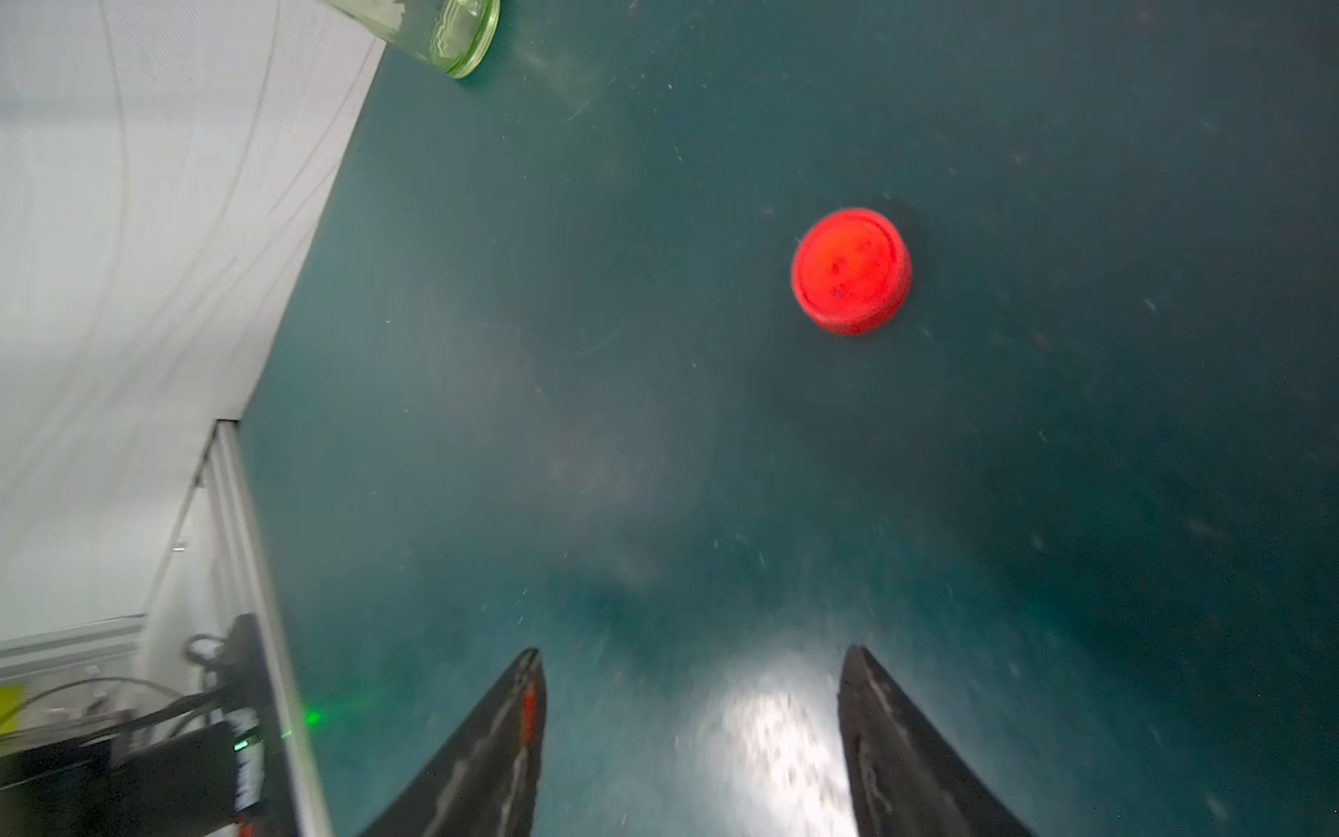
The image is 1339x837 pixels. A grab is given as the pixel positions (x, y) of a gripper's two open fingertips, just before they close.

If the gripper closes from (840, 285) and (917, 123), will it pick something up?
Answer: No

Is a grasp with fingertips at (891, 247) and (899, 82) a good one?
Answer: No

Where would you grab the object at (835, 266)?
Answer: [[782, 334], [937, 220]]

